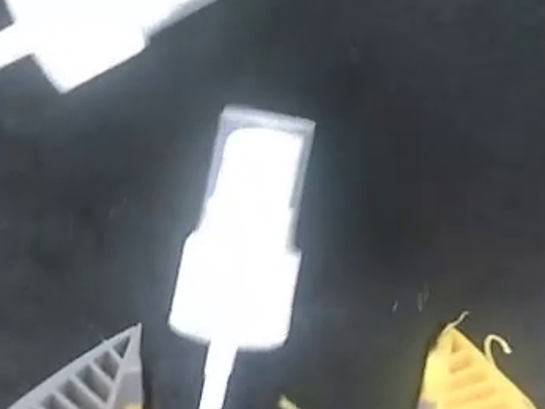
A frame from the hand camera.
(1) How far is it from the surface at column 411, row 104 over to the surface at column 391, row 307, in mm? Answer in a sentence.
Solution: Between the surface at column 411, row 104 and the surface at column 391, row 307, the distance is 44mm.
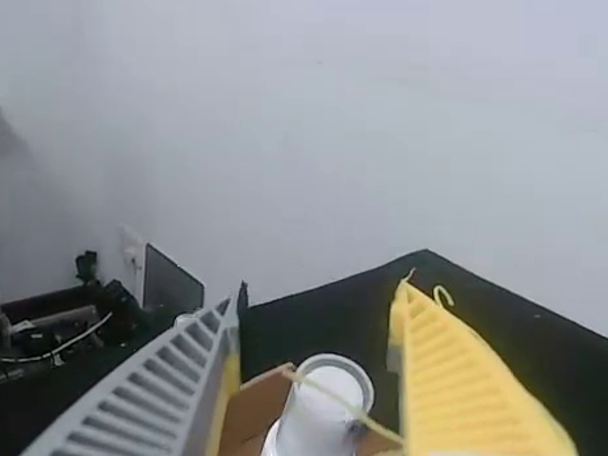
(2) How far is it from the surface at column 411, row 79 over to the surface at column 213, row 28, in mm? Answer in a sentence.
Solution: Between the surface at column 411, row 79 and the surface at column 213, row 28, the distance is 388mm.
